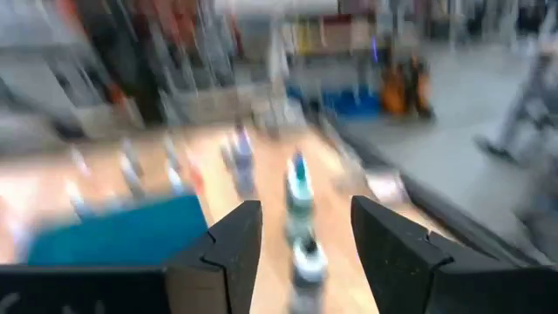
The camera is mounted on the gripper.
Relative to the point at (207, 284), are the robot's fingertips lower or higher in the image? higher
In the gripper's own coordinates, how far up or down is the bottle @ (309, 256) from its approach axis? down: 12.0 centimeters
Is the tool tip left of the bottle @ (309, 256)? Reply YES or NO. YES
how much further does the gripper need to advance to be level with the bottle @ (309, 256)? 11.5 centimeters
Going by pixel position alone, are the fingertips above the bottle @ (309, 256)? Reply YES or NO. YES
